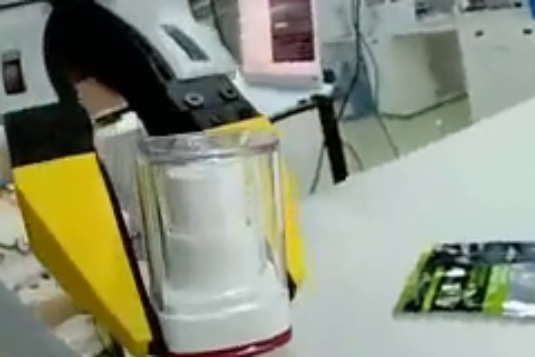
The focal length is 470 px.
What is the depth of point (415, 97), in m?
3.742
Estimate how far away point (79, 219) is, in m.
0.100
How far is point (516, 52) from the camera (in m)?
2.350
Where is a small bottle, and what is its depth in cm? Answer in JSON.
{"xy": [210, 188], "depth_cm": 9.2}
